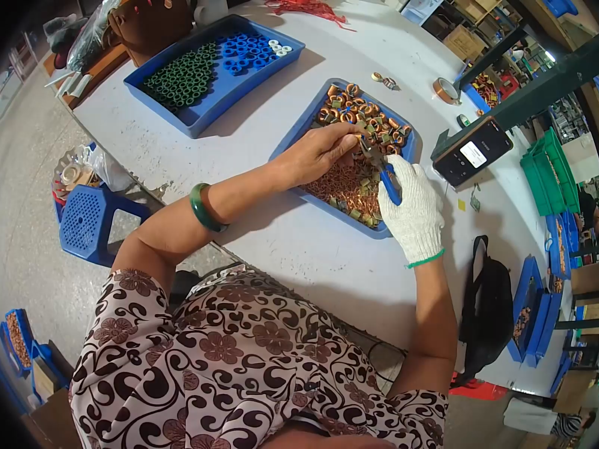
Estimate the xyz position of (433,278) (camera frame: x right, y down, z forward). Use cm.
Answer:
(18.5, 7.5, 27.4)

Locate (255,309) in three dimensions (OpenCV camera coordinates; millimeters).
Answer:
(-53, 99, 254)

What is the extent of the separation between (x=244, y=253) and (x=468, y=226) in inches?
19.36

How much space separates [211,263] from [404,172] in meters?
0.94

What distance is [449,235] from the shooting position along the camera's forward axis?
41.9 centimetres

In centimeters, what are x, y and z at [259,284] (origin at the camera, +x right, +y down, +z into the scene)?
(-7.4, 10.8, 40.2)

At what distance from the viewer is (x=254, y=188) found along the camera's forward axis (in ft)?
0.89

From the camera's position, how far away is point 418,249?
275 mm

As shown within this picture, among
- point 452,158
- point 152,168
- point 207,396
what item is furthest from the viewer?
point 452,158

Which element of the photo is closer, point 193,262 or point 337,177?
point 337,177

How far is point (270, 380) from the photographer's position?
0.568ft

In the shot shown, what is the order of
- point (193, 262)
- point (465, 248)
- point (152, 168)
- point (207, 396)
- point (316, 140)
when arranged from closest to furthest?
point (207, 396) < point (316, 140) < point (152, 168) < point (465, 248) < point (193, 262)

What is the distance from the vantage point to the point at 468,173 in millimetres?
359

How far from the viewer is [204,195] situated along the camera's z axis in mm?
265

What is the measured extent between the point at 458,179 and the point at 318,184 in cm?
29.6

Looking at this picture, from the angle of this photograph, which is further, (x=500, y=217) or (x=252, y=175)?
(x=500, y=217)

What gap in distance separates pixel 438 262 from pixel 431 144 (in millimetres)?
441

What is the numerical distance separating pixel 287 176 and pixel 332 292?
18.3cm

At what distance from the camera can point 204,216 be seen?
10.21 inches

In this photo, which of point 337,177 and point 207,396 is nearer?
point 207,396

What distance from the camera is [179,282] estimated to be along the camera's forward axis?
539mm

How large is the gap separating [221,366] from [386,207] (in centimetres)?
27.2

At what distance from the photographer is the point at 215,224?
27.5 cm
